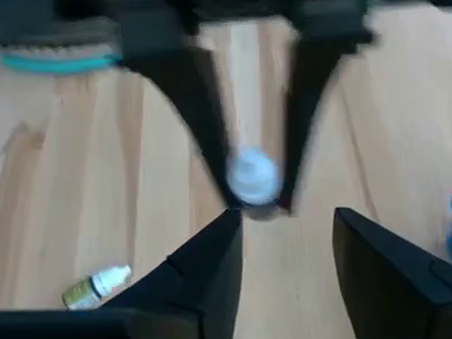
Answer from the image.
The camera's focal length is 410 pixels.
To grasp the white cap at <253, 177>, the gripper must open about 0.7 in.
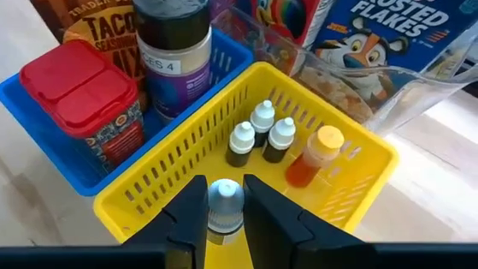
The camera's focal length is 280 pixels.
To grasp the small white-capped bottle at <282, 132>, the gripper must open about 0.6 in.
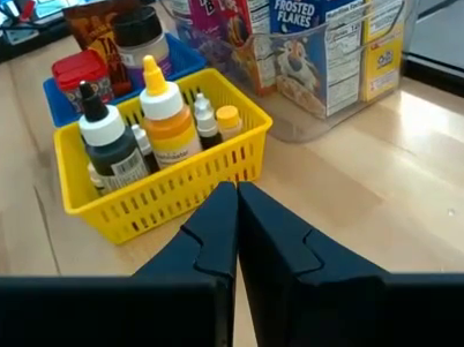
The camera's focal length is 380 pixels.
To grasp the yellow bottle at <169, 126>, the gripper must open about 1.0 in.
